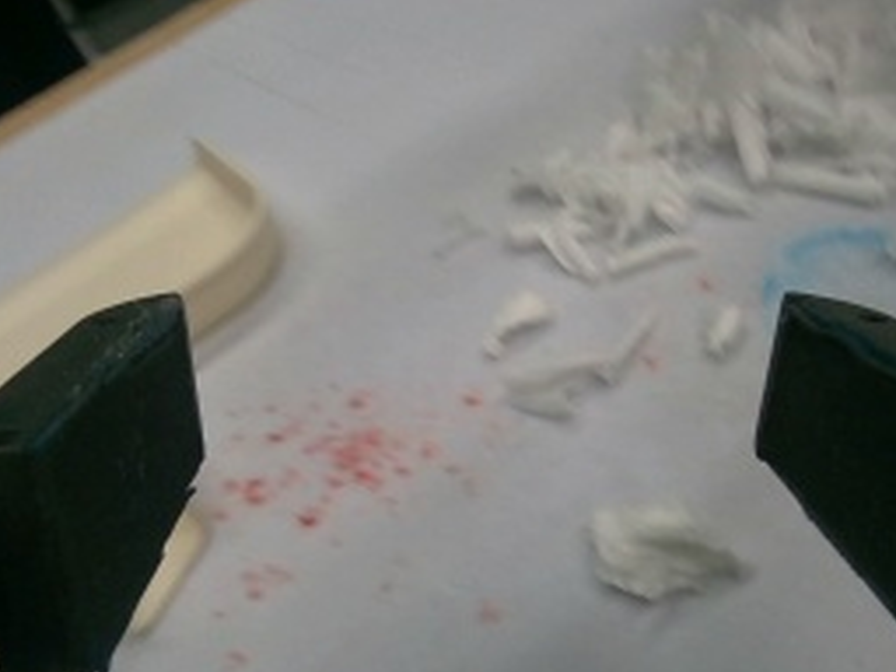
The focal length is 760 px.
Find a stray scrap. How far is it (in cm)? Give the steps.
Location: (659, 551)
Edge pixels: (593, 553), (726, 553)
Size in the image = 726 - 593 = 133 px
True size ≈ 2.6 cm
Distance from the camera = focal length · true size / size in the image = 760 · 2.6 / 133 = 14.9 cm
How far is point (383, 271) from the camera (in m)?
0.239
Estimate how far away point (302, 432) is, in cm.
20.4
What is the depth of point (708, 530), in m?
0.156
